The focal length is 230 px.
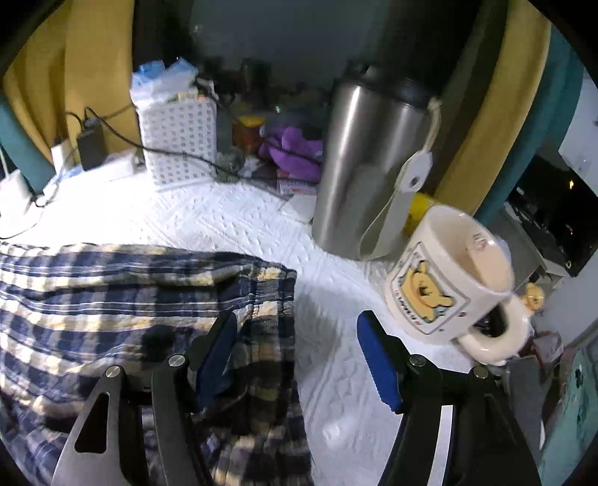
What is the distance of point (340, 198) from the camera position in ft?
0.591

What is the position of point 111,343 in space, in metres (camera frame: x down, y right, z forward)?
(0.058, -0.125, 0.110)

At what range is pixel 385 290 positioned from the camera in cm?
19.8

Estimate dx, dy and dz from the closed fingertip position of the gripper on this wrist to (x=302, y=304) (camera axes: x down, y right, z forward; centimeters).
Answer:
(0.1, 0.4, 5.2)

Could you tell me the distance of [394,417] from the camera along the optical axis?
0.402 ft

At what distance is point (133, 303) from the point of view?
13.0 cm

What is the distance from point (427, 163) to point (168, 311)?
0.648 feet

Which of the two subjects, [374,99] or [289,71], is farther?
[289,71]

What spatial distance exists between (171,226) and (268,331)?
6.55 inches

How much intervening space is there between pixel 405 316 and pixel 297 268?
10.3cm

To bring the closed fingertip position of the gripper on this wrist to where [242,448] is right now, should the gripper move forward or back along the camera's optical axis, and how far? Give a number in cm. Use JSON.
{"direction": "back", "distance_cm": 4.2}

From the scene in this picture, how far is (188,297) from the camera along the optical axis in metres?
0.139

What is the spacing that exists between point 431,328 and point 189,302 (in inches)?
7.06

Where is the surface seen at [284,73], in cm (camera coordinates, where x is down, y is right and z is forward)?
(-32.0, -1.9, 30.4)

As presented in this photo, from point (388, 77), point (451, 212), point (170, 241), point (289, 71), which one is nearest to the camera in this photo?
point (388, 77)

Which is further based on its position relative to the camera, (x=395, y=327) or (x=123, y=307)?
(x=395, y=327)

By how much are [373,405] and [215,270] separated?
0.145 meters

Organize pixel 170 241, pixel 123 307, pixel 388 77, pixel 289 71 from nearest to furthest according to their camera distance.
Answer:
pixel 388 77
pixel 123 307
pixel 170 241
pixel 289 71

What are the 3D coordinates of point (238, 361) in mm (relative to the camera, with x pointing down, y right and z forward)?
(58, -32, 117)

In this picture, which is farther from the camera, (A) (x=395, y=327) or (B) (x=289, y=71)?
(B) (x=289, y=71)

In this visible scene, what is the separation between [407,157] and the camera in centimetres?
12.8

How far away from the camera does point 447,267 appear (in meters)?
0.124

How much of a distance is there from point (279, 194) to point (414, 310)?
19.8 cm

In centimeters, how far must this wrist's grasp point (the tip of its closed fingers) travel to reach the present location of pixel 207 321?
5.6

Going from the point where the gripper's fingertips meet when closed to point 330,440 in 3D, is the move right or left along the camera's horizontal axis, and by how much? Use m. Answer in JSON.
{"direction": "right", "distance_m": 0.021}

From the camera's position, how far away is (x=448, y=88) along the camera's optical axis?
29.6 centimetres

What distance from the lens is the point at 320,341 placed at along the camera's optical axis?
0.529 feet
